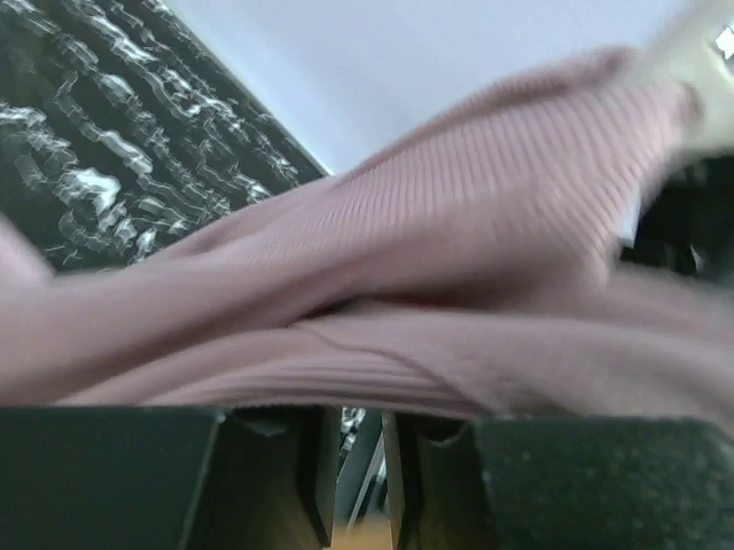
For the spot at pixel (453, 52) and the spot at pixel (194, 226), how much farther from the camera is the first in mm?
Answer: 91 mm.
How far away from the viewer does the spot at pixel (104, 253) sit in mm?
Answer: 377 mm.
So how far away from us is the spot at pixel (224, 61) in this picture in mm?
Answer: 574 mm.
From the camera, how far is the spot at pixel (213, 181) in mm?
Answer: 484 mm.
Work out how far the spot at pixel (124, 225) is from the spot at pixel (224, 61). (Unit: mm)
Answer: 294 mm.
